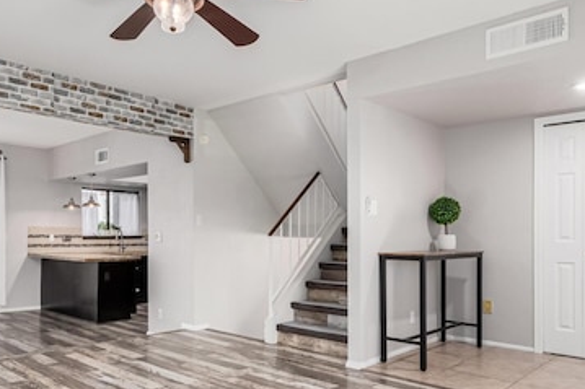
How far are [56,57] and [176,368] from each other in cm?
280

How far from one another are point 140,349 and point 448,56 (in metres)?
3.79

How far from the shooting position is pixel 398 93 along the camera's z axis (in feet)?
13.9

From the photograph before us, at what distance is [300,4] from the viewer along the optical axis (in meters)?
3.32

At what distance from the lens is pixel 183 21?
97.4 inches

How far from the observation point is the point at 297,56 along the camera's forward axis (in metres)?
4.27

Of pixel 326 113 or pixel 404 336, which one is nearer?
pixel 404 336

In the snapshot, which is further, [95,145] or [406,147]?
[95,145]

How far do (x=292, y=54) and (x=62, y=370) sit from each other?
129 inches

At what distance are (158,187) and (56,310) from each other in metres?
2.87

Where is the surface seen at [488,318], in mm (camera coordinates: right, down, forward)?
(1947, 1260, 5358)

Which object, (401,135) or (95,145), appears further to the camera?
(95,145)

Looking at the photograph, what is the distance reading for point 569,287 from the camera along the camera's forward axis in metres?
4.95

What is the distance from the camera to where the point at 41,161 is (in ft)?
26.1

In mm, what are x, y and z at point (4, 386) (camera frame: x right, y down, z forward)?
(-2192, 1462, 3606)

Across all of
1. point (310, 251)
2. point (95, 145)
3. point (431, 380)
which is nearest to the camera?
point (431, 380)

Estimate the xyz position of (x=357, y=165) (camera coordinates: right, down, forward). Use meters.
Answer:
(0.53, -0.24, 4.39)

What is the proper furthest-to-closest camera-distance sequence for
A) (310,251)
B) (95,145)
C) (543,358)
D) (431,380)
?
(95,145)
(310,251)
(543,358)
(431,380)

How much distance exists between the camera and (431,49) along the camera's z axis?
3980 mm

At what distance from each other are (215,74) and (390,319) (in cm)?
272

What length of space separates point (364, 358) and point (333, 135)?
2619 mm

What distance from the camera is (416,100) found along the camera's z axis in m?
4.48

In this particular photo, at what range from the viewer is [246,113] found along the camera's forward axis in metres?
5.70
